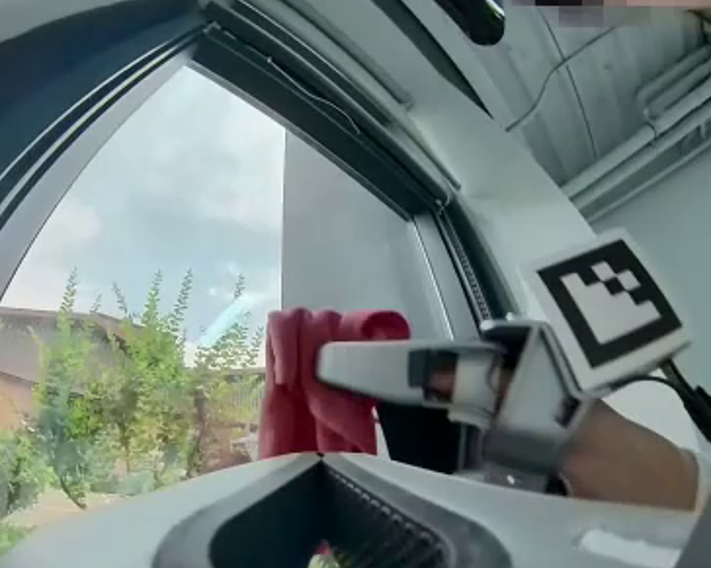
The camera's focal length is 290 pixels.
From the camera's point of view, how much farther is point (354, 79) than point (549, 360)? approximately 42.3 centimetres
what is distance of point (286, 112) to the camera approximately 52.8 centimetres
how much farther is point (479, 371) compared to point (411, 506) approximately 6.5 centimetres
